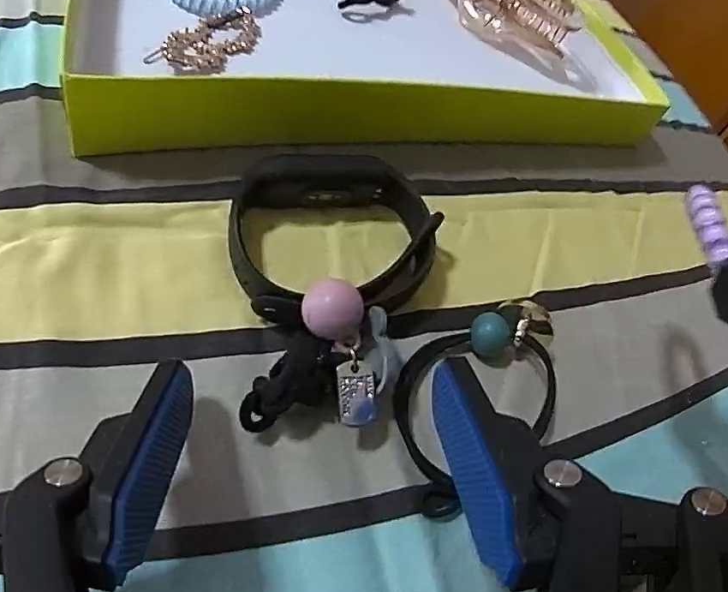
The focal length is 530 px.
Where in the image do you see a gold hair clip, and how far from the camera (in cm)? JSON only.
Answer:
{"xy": [209, 43], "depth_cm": 18.8}

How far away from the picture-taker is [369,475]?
13.3 centimetres

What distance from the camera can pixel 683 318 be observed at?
0.200 meters

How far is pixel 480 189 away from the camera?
195 mm

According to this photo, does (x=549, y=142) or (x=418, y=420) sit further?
(x=549, y=142)

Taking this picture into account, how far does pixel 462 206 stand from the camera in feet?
0.617

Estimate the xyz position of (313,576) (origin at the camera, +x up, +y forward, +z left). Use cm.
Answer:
(-6.9, 11.6, 1.1)

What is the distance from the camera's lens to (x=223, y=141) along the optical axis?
6.47 inches

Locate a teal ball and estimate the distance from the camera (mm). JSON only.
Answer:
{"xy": [490, 331], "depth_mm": 153}

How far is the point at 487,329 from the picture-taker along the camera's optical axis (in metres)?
0.154

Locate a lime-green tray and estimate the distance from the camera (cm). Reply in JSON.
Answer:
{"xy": [361, 110], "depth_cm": 17.0}

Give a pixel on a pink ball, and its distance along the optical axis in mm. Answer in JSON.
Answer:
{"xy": [332, 308], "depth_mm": 125}

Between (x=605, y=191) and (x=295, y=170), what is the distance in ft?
0.493

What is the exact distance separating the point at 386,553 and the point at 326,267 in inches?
3.33

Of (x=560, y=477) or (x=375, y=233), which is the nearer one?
(x=560, y=477)

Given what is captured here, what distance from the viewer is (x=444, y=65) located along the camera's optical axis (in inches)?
8.98

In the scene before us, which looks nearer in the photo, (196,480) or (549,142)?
(196,480)

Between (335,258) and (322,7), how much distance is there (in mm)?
140

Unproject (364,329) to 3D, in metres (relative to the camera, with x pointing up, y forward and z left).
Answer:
(-0.008, 0.131, 0.000)

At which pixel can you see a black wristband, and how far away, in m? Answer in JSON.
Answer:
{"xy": [332, 236], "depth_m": 0.165}

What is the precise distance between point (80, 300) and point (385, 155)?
0.384 ft

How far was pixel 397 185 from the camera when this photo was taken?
16.5cm
